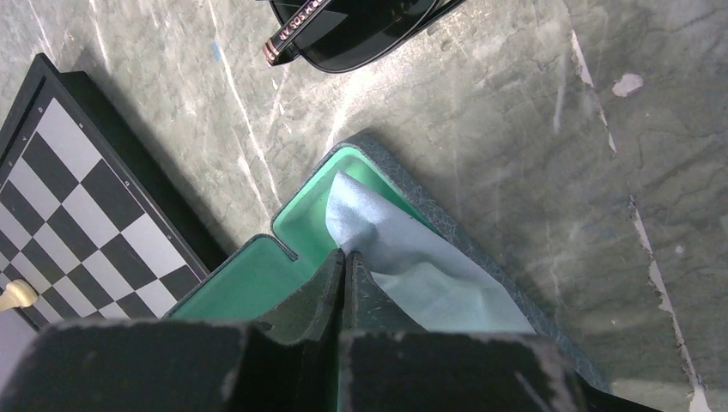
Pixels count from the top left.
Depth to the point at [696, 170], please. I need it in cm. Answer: The depth is 11.3 centimeters.
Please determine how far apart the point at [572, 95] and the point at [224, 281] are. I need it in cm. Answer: Roughly 14.3 centimeters.
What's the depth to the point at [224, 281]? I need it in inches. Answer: It's about 5.9 inches away.
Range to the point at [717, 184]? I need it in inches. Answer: 4.5 inches from the camera.
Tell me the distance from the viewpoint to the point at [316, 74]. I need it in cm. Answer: I'd say 14.8 centimeters.
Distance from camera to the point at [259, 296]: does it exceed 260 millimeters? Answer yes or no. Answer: No.
